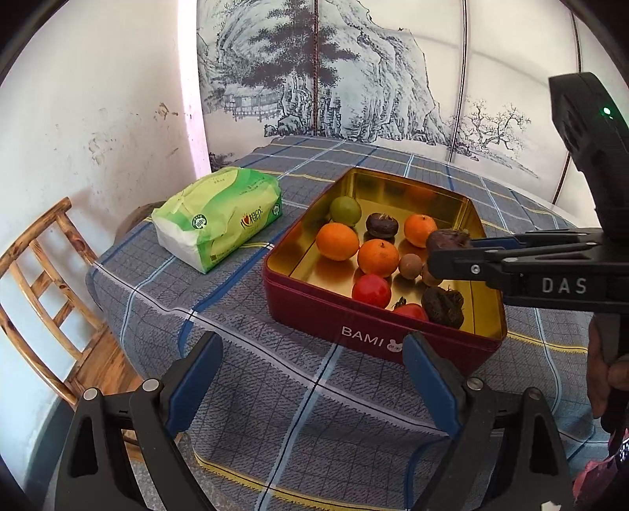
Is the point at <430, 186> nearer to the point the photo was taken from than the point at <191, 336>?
Nope.

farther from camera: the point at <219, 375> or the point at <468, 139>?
The point at <468, 139>.

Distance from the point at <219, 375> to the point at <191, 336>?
Approximately 0.03 m.

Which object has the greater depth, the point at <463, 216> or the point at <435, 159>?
The point at <435, 159>.

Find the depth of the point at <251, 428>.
Approximately 0.14 m.

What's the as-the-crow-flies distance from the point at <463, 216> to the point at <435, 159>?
Approximately 0.42 m.

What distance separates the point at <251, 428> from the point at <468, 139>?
Approximately 0.94 m.

